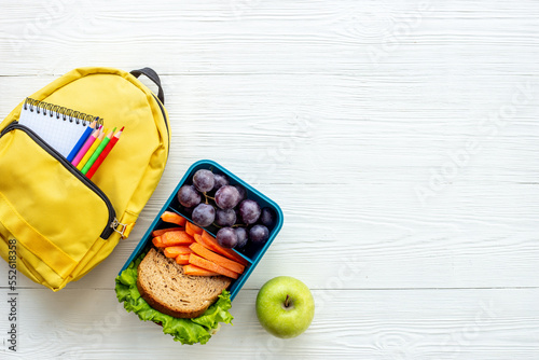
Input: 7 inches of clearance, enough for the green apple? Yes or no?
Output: Yes.
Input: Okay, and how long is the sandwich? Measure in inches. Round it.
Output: 6
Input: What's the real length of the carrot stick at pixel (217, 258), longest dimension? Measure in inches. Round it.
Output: 3
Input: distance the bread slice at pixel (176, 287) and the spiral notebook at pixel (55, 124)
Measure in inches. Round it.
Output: 10
